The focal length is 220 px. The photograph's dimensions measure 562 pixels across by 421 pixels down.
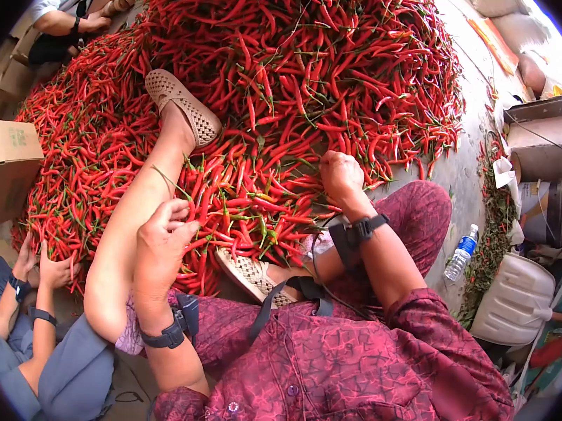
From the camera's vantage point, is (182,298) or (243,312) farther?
(243,312)

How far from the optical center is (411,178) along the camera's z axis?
511 mm

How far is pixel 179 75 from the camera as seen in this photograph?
399 millimetres

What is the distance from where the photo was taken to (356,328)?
0.21m

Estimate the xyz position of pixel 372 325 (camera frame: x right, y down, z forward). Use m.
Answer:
(0.110, 0.138, 0.216)

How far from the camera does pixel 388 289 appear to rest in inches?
11.47

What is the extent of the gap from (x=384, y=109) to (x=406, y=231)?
0.31m

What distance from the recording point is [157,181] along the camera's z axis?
0.35 metres

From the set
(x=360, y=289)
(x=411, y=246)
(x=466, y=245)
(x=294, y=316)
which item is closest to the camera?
(x=294, y=316)

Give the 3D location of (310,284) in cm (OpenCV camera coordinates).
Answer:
(6.1, 15.4, 43.2)

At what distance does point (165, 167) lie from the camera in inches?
14.04

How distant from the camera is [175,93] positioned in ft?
1.21

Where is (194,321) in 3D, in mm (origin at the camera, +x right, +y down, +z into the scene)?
(-136, 174, 287)

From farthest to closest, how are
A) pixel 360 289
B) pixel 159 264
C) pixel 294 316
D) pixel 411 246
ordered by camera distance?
pixel 360 289
pixel 411 246
pixel 294 316
pixel 159 264

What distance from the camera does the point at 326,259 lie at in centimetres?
45.5

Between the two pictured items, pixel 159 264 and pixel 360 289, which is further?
pixel 360 289

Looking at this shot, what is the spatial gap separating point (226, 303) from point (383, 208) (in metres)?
0.36

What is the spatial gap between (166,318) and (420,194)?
18.89 inches

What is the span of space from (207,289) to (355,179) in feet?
1.33

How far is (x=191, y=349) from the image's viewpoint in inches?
11.10

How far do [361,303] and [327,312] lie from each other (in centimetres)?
9.4

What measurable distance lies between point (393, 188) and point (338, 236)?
0.25 m
